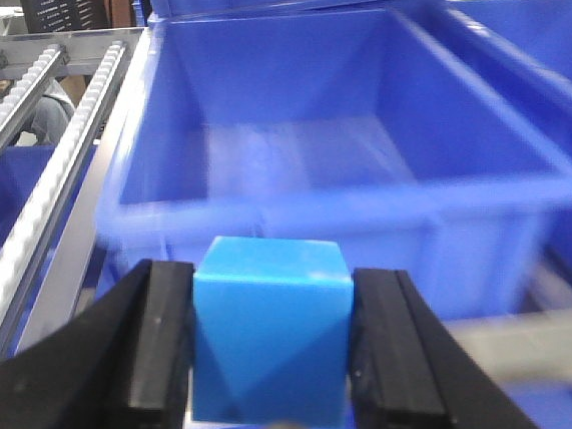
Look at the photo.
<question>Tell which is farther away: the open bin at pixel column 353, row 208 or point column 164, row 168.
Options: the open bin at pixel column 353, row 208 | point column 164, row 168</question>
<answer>point column 164, row 168</answer>
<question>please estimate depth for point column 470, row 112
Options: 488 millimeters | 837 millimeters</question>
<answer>488 millimeters</answer>
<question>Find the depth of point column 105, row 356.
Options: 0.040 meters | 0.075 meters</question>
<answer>0.075 meters</answer>
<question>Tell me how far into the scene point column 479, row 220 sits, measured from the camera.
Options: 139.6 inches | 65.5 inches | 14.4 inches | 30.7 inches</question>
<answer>14.4 inches</answer>
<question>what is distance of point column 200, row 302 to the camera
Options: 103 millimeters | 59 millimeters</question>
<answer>103 millimeters</answer>
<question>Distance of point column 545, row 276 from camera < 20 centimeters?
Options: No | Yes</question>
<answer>No</answer>
